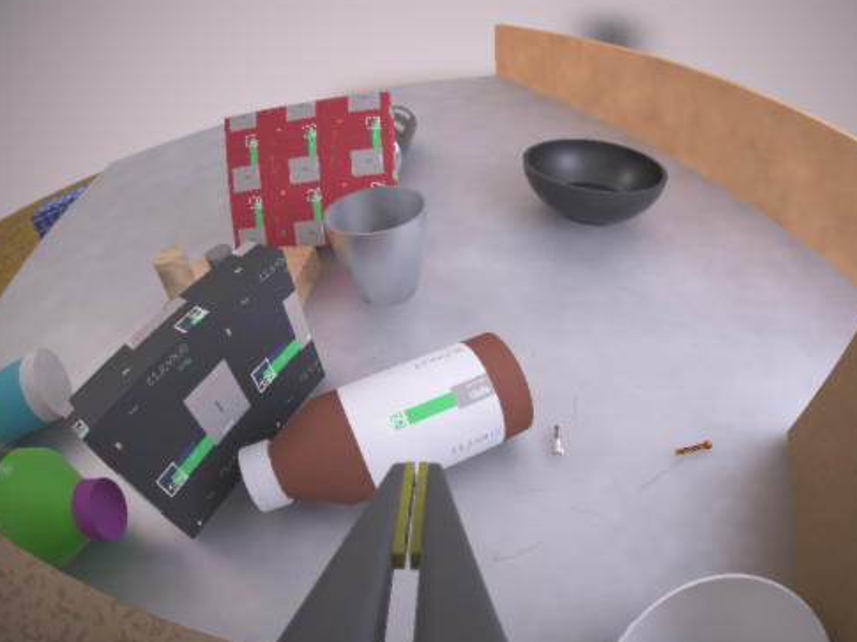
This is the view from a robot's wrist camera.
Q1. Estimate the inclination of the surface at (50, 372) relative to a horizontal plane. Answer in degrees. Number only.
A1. 90

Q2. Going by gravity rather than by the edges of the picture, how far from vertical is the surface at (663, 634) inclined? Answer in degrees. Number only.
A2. 40

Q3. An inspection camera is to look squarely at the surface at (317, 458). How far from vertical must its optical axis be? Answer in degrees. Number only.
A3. 44

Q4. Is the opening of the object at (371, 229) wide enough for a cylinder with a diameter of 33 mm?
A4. Yep

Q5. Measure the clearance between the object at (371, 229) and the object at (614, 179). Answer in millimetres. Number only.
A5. 113

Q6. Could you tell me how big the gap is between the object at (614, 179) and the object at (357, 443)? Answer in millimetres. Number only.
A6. 170

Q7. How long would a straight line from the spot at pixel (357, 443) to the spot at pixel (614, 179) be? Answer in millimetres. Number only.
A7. 370

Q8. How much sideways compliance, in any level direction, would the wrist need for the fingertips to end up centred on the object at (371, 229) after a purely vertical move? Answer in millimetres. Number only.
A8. 194

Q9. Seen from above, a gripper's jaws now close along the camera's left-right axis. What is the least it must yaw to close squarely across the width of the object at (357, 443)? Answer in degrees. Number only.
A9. 71

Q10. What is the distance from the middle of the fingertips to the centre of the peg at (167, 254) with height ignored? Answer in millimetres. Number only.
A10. 246

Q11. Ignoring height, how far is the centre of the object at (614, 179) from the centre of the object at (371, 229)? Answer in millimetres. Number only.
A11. 212

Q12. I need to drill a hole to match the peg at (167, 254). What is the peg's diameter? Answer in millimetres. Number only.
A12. 24

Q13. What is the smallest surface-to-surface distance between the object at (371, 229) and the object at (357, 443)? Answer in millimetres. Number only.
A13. 76

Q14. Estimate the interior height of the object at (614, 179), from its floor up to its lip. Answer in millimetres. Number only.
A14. 39

